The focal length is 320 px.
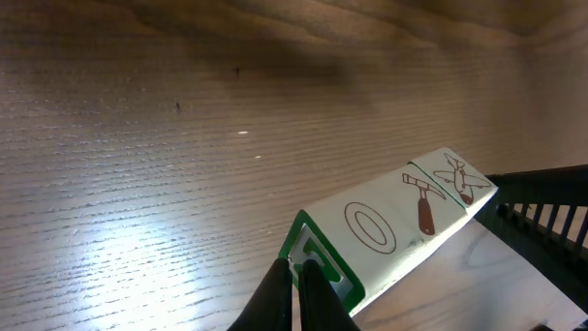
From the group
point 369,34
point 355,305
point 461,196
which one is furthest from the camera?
point 369,34

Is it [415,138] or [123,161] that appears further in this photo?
[415,138]

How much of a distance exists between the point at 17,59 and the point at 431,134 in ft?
0.87

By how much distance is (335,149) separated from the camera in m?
0.22

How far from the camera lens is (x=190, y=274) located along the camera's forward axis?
18.8 centimetres

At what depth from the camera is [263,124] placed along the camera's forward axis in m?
0.19

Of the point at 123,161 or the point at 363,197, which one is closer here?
the point at 363,197

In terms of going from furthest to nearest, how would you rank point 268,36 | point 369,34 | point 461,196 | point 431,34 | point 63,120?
point 431,34
point 369,34
point 268,36
point 63,120
point 461,196

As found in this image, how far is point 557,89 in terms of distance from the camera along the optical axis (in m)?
0.34

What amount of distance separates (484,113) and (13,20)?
335 mm

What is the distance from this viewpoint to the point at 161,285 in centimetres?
18.1

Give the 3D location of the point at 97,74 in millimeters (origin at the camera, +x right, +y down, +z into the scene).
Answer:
(-91, -43, 145)

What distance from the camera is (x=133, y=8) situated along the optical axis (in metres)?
0.15

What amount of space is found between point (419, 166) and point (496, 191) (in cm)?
4.4

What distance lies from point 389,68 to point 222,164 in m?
0.14

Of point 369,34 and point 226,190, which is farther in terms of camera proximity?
point 369,34

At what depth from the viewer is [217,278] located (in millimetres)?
197

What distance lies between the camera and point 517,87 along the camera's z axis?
30.6 centimetres

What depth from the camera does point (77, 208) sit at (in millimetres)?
153

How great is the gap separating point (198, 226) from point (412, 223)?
129 mm

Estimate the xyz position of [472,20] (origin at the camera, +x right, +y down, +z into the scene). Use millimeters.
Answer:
(147, -120, 256)

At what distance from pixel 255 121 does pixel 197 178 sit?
0.154ft

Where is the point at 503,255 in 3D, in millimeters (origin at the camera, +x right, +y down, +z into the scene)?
(246, 106, 364)
